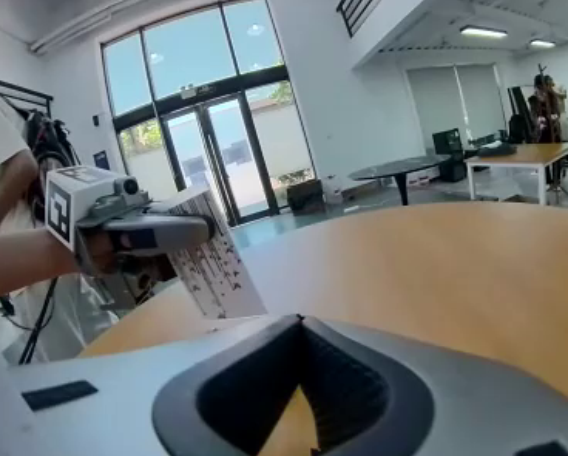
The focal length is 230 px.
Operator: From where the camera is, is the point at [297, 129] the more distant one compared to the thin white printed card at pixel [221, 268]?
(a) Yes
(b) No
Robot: a
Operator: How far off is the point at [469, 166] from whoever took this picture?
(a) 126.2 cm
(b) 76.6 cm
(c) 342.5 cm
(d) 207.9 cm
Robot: d
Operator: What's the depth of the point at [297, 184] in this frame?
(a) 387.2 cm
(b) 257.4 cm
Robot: a
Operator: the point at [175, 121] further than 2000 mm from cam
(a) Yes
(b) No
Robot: a
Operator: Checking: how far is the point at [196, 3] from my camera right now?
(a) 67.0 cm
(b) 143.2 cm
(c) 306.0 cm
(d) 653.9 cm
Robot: c
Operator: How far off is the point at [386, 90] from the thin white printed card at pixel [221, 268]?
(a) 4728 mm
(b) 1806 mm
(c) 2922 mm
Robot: a
